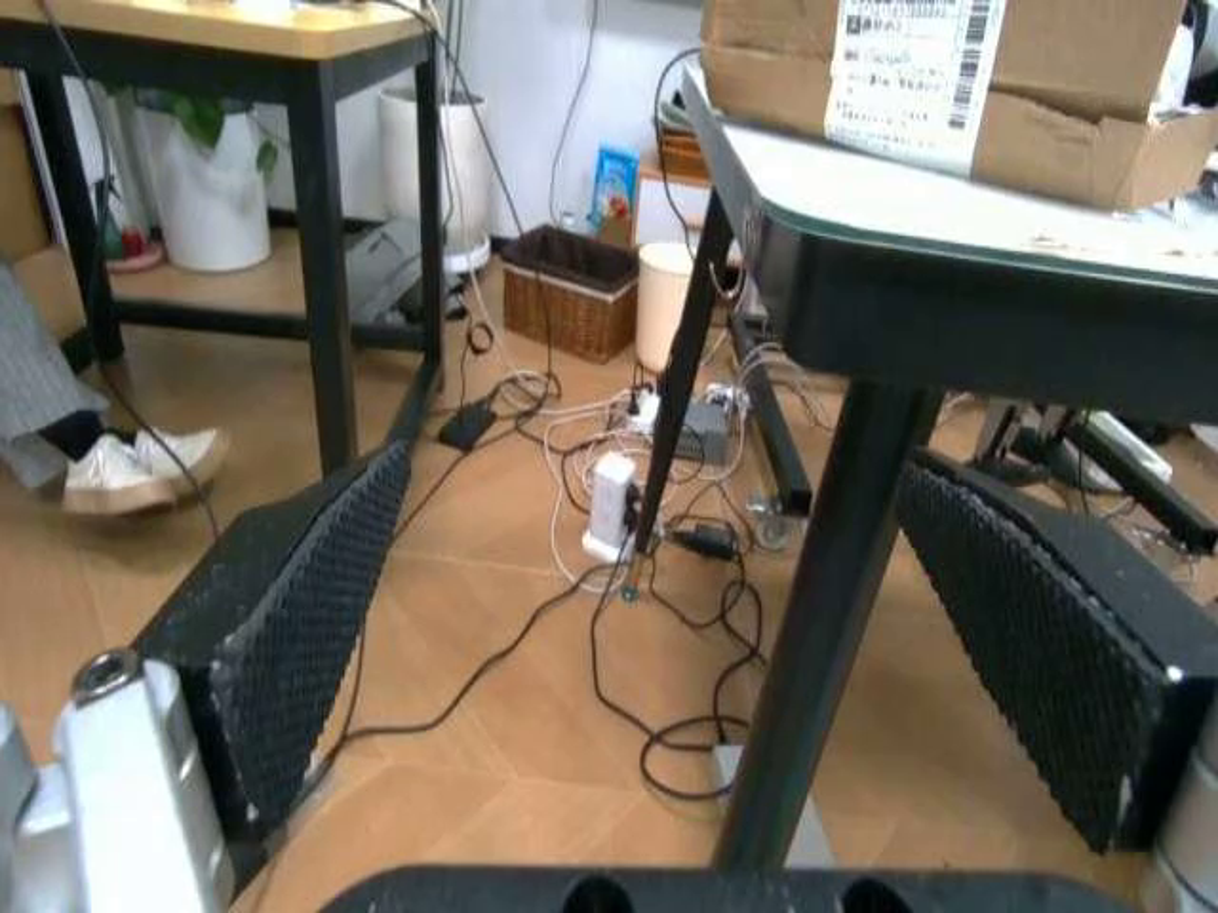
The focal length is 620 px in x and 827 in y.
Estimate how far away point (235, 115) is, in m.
2.016
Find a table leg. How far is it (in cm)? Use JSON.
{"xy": [819, 592], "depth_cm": 35.1}
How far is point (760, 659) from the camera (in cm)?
117.0
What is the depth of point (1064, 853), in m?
0.956
